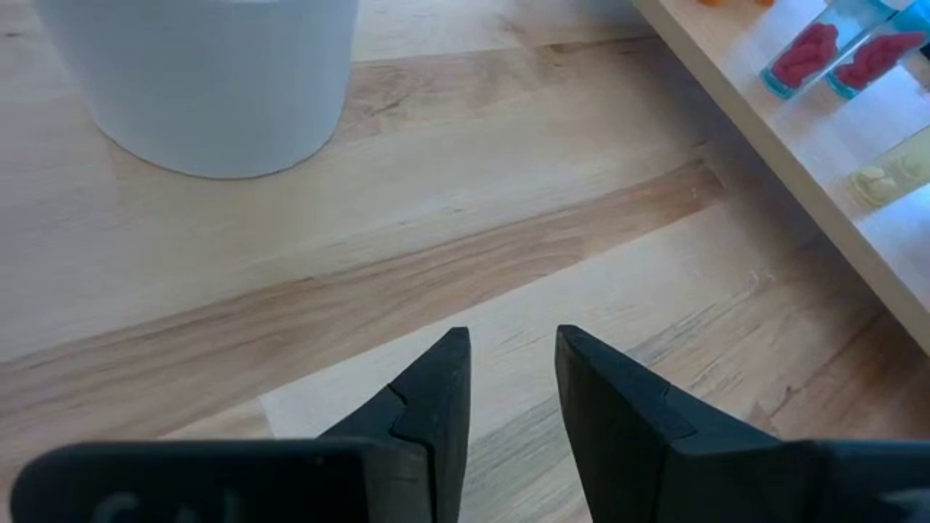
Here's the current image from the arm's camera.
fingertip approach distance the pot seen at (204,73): 0.039 m
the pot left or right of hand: Left
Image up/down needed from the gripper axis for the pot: Up
